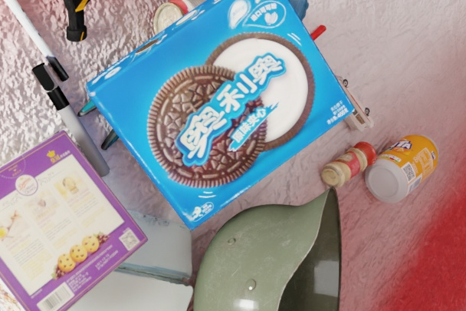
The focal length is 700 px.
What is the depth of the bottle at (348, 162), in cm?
110.8
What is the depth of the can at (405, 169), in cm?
119.3
